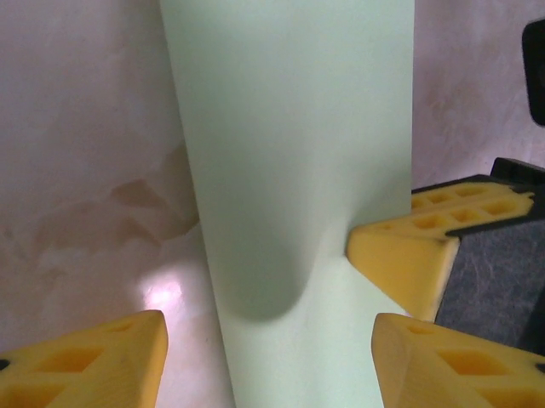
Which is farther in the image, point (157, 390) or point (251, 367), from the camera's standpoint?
point (251, 367)

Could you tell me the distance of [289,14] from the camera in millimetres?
91

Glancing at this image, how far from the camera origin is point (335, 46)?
10.0 centimetres

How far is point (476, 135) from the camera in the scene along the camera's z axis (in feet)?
0.74

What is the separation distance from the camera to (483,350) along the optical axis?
70 millimetres

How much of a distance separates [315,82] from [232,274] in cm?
6.5

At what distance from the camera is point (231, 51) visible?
0.09 meters

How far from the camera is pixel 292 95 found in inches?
3.84

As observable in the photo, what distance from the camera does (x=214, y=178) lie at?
99 mm

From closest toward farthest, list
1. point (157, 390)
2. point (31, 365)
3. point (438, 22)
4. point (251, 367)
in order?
point (31, 365) → point (157, 390) → point (251, 367) → point (438, 22)

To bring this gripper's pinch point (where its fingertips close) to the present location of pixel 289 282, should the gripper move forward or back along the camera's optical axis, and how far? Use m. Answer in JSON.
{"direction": "forward", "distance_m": 0.021}

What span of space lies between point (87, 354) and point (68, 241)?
0.03 m

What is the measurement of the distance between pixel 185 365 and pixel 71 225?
0.06 meters

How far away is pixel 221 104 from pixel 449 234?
81 mm

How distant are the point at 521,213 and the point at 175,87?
114 millimetres

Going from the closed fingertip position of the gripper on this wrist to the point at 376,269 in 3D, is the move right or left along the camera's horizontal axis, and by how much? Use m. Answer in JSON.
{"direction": "right", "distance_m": 0.039}

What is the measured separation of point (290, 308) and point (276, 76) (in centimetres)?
7.6

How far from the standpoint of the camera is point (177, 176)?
9.8 cm

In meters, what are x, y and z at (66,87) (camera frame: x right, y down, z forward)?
(-0.047, -0.028, 0.077)

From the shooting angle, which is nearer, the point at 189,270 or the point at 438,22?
the point at 189,270

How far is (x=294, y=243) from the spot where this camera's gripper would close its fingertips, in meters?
0.03

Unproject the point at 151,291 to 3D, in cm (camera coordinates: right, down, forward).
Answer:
(-3.5, 2.5, 10.0)

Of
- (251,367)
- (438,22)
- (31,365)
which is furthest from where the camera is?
(438,22)

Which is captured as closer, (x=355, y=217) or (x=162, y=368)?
(x=162, y=368)

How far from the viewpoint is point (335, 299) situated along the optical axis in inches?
5.05

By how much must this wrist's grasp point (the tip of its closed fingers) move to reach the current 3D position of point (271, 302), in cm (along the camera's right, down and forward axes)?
(0.1, -0.2, 2.0)

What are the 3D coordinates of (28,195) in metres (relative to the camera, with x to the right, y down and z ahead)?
(-0.055, -0.003, 0.076)
